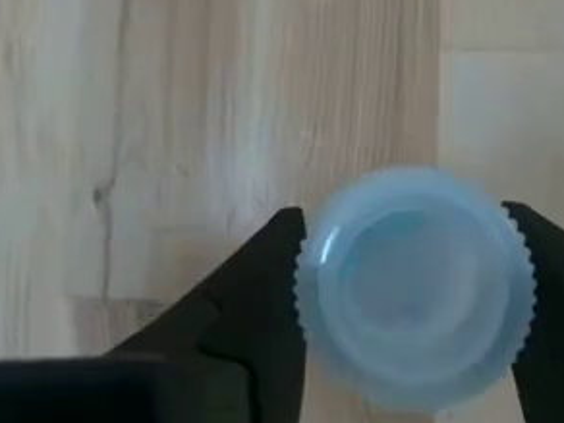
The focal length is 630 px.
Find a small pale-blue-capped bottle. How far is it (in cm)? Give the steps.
Position in the image: (412, 288)
Opposite edges: (340, 367), (497, 202)
Size in pixels = √((497 - 340)² + (367 - 202)²) = 228 px
True size ≈ 3.0 cm
Depth = focal length × true size / size in pixels = 630 × 3.0 / 228 = 8.3 cm
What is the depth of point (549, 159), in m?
0.140
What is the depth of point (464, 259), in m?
0.084
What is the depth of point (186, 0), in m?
0.151
